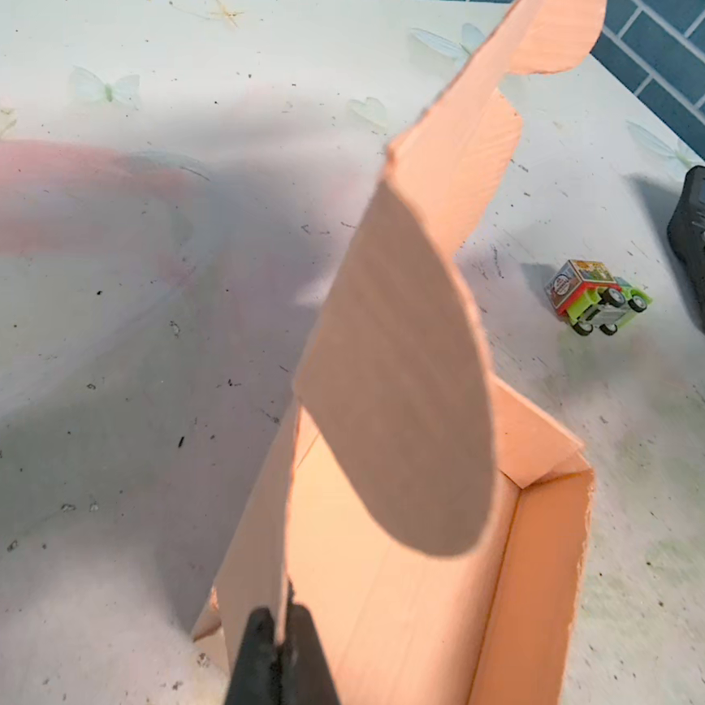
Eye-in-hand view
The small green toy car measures 5.4 centimeters across.
